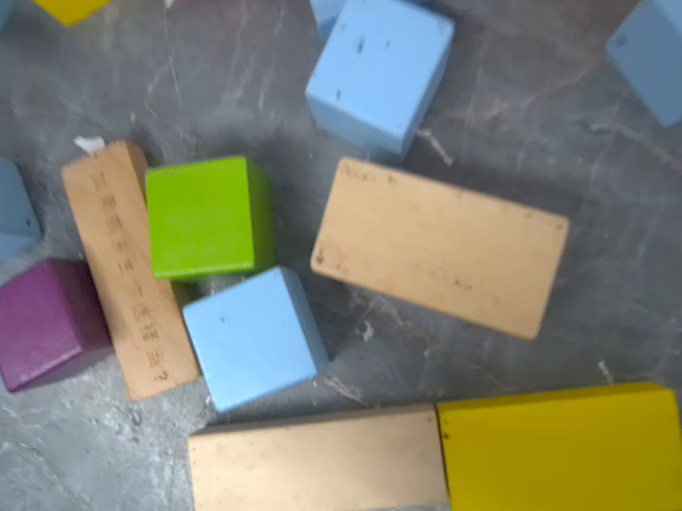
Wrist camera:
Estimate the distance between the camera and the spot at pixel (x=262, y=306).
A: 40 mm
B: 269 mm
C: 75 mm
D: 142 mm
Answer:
D: 142 mm
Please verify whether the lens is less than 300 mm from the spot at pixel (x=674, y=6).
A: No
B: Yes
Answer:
B: Yes
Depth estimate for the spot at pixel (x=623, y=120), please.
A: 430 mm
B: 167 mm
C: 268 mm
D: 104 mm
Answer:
B: 167 mm
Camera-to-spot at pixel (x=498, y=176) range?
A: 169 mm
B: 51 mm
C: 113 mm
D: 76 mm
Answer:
A: 169 mm
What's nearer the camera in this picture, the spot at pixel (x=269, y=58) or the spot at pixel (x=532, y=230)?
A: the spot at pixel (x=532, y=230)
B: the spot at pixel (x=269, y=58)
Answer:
A: the spot at pixel (x=532, y=230)
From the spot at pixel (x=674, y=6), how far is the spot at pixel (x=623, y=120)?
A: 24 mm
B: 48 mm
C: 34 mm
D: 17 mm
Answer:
C: 34 mm
